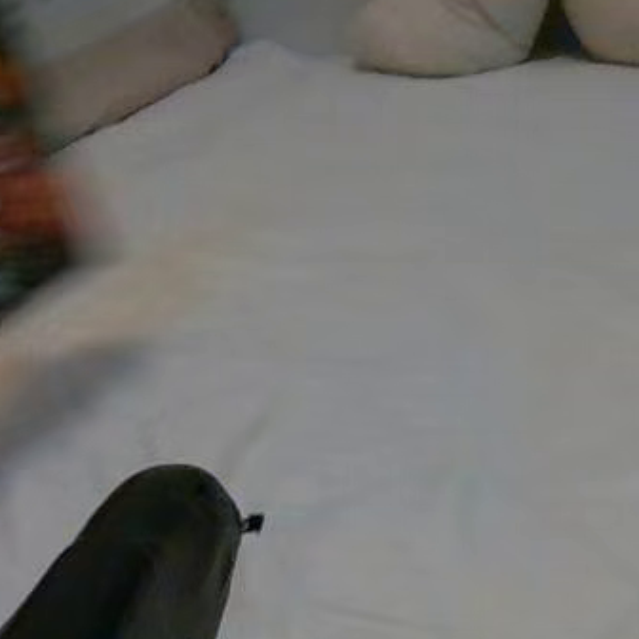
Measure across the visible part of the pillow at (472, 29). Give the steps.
True size ≈ 23.1 cm
Edges: (356, 29), (537, 29)
Size in the image = 537 - 356 = 181 px
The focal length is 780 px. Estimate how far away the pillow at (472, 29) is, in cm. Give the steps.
Depth = focal length * true size / size in the image = 780 * 23.1 / 181 = 99.5 cm
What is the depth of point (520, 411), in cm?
37.8
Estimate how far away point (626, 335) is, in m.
0.435
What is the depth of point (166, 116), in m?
0.861
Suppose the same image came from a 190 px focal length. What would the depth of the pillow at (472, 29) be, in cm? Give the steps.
Depth = focal length * true size / size in the image = 190 * 23.1 / 181 = 24.2 cm
